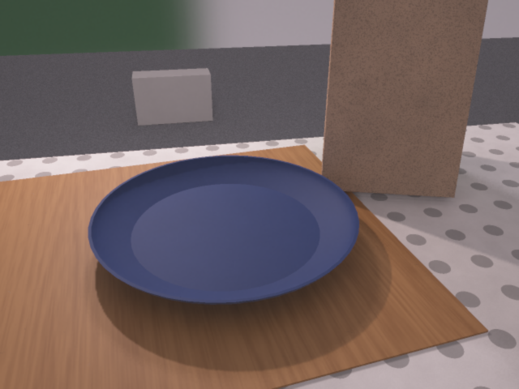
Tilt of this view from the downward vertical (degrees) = 60
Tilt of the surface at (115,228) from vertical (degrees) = 63
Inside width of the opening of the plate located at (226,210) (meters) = 0.237
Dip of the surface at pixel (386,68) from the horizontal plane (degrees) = 78
